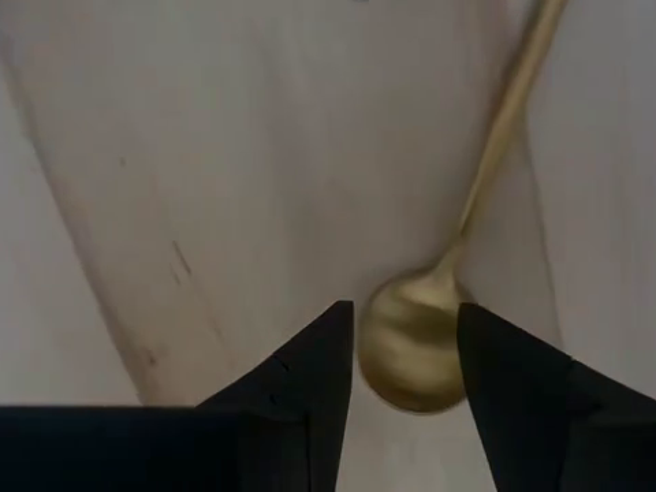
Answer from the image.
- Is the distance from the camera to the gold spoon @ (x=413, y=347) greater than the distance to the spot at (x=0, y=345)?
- nope
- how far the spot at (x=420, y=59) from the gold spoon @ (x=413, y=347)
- Roughly 0.081 metres.
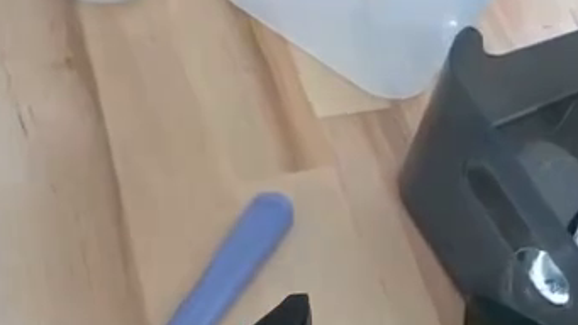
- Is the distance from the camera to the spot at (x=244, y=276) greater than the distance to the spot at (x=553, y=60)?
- nope
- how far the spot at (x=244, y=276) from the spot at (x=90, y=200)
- Roughly 0.069 metres.
